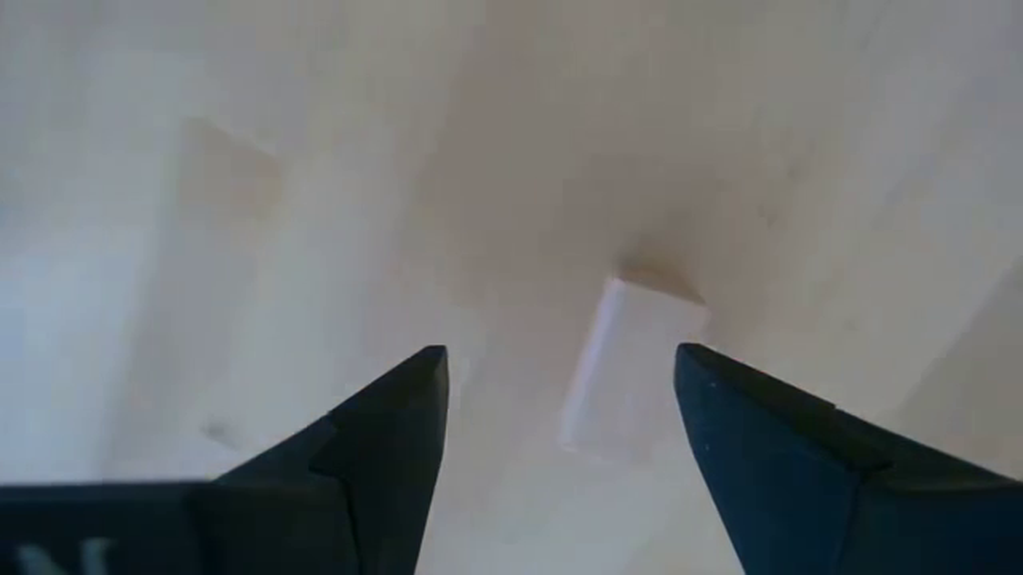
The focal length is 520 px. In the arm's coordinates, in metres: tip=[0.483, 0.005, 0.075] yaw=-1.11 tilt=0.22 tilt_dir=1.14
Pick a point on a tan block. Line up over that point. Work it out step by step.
Tan block: pixel (620, 366)
Spot straight below the gripper: (572, 298)
Gap right in the image ≈ 0.017 m
Gap up in the image ≈ -0.017 m
Image right, in the arm's axes = (cos(yaw), sin(yaw)) = (cos(-1.11), sin(-1.11)) = (0.445, -0.896)
Image up, in the arm's axes = (-sin(yaw), cos(yaw)) = (0.896, 0.445)
Move = gap right · image right + gap up · image up = 0.017 · (0.445, -0.896) + (-0.017) · (0.896, 0.445) = (-0.008, -0.023) m
Target = tip + move = (0.483, 0.005) + (-0.008, -0.023) = (0.475, -0.018) m
Length of the move = √((-0.008)² + (-0.023)²) = 0.024 m
Lined up already (within 0.02 m)? 0.024 ≥ 0.02, so no
